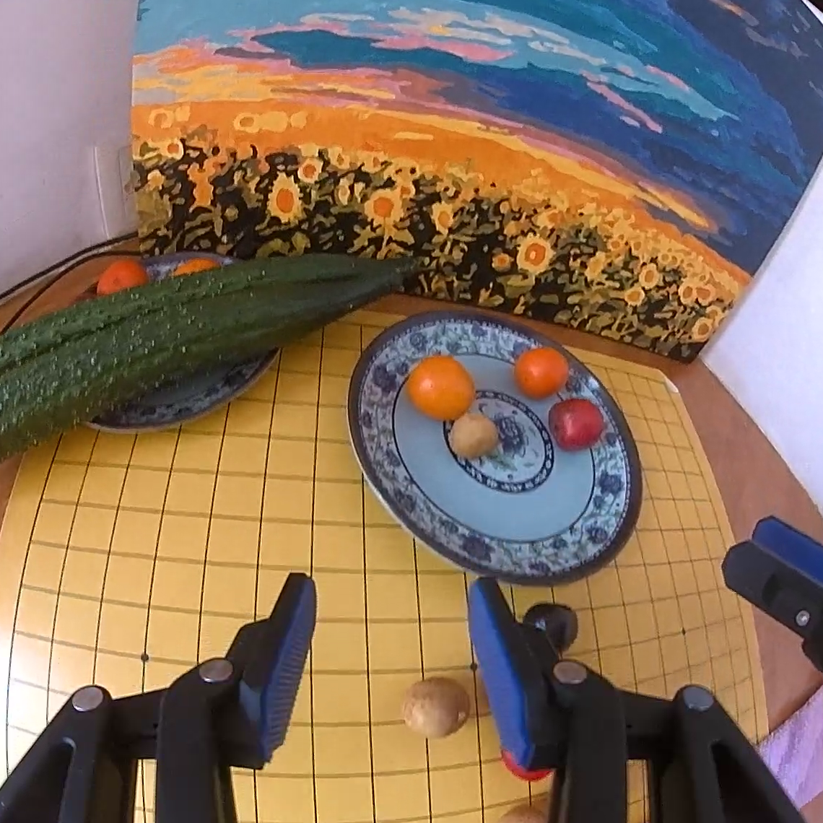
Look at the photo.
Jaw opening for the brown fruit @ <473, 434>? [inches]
1.0in

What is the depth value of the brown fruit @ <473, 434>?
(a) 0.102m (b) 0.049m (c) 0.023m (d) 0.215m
(d)

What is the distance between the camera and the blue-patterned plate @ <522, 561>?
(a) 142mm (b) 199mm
(b)

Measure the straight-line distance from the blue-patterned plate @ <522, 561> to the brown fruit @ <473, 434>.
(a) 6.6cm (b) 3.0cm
(a)

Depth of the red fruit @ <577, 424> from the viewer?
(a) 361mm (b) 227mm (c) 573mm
(b)

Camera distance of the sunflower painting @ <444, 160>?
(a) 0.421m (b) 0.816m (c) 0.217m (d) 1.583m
(c)

